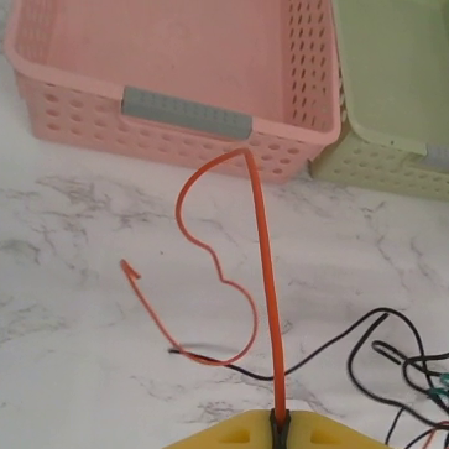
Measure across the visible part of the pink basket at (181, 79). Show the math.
Physical span ≈ 20.7 cm
Edge pixels: (19, 88), (337, 88)
Apparent span = 337 − 19 = 318 px
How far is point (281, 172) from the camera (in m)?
0.378
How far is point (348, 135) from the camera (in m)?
0.344
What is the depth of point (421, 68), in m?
0.510
